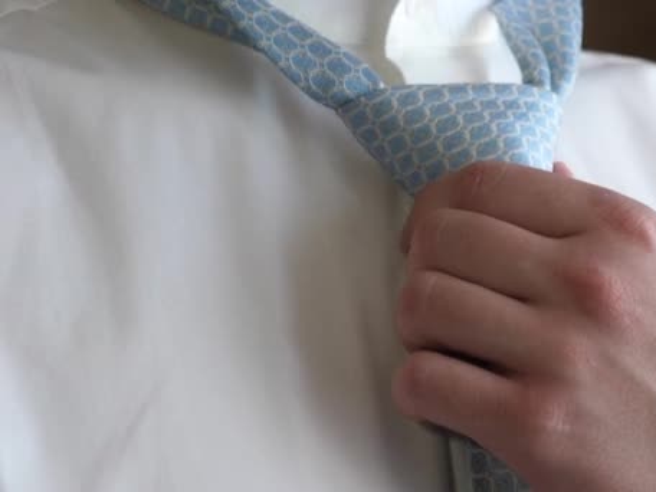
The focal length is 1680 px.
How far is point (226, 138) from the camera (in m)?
0.412
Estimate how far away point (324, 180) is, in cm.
41.6
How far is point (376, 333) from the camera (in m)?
0.404
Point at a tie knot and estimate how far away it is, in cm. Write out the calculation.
Pixel: (453, 127)
Endpoints: (353, 133), (557, 124)
Span in the image = sqrt((557 - 353)^2 + (133 - 124)^2) = 204 px
Actual span: about 4.9 cm
Distance from the camera = focal length * actual span / span in the image = 1680 * 4.9 / 204 = 40.4 cm
